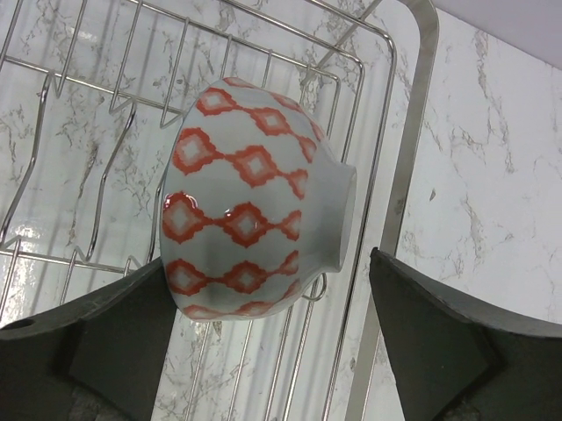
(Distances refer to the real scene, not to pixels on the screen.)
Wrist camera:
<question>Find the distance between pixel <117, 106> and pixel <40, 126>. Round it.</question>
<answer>That's roughly 5 cm.</answer>
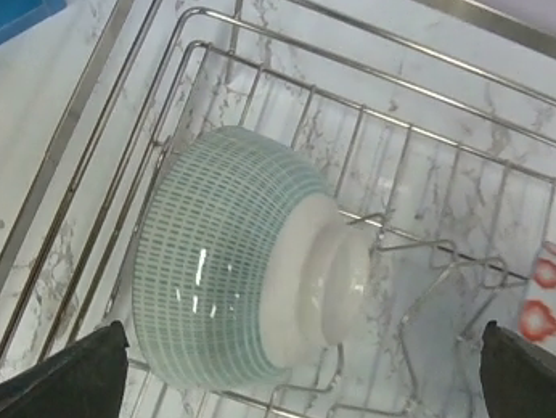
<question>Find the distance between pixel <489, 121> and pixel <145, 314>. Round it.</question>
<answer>That's roughly 26 cm.</answer>
